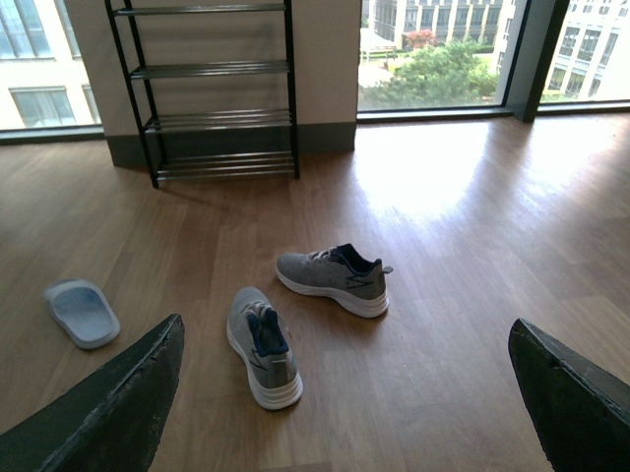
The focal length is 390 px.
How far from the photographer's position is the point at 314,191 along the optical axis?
127.0 centimetres

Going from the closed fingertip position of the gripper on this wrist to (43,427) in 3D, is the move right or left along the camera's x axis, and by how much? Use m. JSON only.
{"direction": "left", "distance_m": 0.051}

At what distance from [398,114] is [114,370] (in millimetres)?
1936

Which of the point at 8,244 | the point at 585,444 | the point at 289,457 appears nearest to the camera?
the point at 585,444

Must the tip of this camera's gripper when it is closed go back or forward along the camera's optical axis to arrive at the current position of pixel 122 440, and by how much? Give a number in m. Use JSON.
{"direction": "back", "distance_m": 0.028}

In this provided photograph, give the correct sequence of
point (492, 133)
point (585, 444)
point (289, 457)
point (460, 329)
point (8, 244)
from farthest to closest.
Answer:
point (492, 133)
point (8, 244)
point (460, 329)
point (289, 457)
point (585, 444)

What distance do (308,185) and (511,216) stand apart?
626mm

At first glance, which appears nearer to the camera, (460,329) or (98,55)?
(460,329)

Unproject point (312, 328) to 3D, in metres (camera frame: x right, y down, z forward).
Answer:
(-0.005, 0.175, 0.776)

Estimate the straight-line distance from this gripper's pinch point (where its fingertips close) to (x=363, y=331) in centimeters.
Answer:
69.2

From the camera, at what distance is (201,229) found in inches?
42.62

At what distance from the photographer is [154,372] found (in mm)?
82

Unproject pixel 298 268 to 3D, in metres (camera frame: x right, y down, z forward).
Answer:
(-0.035, 0.060, 0.834)

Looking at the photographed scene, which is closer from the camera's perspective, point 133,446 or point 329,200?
point 133,446

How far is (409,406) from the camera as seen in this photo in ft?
2.086

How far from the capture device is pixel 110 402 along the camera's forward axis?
0.069 metres

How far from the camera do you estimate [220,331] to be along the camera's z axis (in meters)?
0.769

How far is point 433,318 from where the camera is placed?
797 millimetres

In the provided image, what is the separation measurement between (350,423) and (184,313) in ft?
1.323

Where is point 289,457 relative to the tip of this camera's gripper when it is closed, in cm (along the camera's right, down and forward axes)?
(-4.5, 29.6, 47.0)

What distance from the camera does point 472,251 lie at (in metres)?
0.985

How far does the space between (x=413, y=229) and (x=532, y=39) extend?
1301mm

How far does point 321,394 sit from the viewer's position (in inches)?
25.84

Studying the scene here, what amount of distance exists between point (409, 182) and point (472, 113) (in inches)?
32.23

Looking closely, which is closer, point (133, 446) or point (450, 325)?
point (133, 446)

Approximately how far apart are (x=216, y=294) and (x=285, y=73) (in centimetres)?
78.8

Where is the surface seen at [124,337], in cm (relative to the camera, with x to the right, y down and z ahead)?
(-36.9, 18.8, 75.4)
